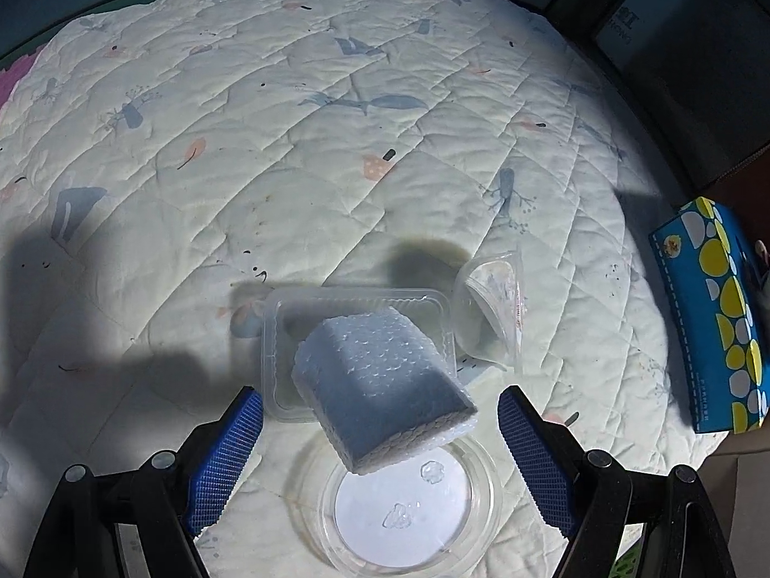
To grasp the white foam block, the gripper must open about 5.2 centimetres.
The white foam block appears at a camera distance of 11.6 centimetres.
